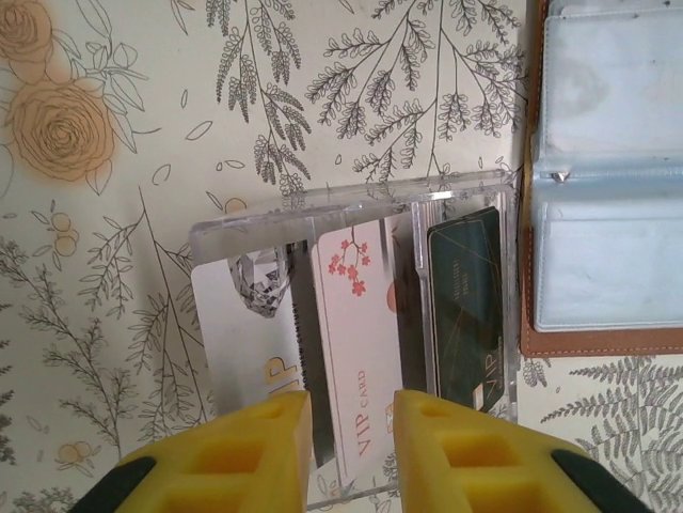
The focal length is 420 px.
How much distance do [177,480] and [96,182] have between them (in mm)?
157

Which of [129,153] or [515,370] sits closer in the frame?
[129,153]

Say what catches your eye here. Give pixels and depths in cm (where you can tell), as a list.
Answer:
- clear plastic tray [352,198]
- credit cards [358,321]: 13.9 cm
- white card [229,342]: 12.6 cm
- dark green card [464,311]: 15.5 cm

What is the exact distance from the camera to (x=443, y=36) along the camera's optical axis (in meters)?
0.166

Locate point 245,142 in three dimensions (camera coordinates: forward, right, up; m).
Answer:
(0.173, -0.041, 0.048)

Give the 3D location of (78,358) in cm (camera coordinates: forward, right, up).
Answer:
(19.3, -12.5, -4.7)

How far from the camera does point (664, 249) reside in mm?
171

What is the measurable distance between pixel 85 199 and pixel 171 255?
4.3 centimetres

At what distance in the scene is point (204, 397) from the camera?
0.198 m

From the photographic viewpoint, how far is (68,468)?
20.5 centimetres

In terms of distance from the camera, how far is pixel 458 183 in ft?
0.582

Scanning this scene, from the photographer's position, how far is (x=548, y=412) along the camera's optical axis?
0.203 meters

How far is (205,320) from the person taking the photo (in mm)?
120

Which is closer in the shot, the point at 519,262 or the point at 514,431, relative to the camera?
the point at 514,431

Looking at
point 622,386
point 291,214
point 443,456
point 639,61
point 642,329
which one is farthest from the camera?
point 622,386

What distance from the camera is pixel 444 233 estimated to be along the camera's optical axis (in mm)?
140

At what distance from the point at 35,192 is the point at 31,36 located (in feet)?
0.202

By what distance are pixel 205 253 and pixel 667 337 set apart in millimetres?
196
